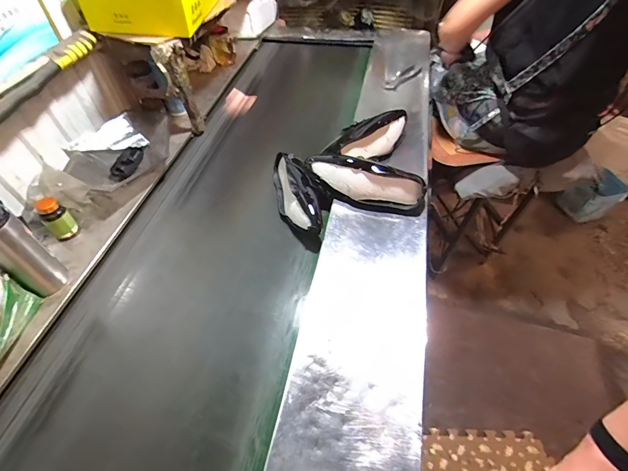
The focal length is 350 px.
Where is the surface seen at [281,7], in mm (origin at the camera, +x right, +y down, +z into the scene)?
(-137, -960, 1480)

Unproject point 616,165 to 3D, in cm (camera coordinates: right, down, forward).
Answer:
(129.8, -30.0, 151.3)

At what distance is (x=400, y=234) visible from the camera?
0.82m

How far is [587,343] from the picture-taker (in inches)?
52.86

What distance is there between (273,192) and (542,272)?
1.22 meters

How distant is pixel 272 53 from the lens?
4.692 ft

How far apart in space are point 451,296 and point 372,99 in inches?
35.29

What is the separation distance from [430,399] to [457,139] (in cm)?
92.2

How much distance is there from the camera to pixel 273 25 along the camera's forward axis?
1.46 metres

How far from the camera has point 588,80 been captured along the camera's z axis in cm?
89.8

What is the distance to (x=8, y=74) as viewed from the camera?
73.1 cm

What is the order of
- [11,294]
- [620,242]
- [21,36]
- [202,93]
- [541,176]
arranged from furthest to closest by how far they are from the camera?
[620,242]
[202,93]
[541,176]
[21,36]
[11,294]

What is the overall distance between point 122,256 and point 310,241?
416mm

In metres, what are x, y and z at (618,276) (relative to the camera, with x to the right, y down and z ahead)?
(1.240, 0.168, 1.436)

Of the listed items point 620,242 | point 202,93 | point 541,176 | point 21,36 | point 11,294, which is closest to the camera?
point 11,294

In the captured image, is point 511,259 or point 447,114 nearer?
point 447,114

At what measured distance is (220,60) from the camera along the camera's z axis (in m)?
1.28

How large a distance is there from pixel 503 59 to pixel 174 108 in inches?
36.78

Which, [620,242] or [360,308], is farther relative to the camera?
[620,242]

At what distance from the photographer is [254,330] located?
0.69 meters

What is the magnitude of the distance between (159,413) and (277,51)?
4.416 ft

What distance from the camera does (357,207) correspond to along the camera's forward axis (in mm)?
867

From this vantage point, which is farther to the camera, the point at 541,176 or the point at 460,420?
the point at 460,420
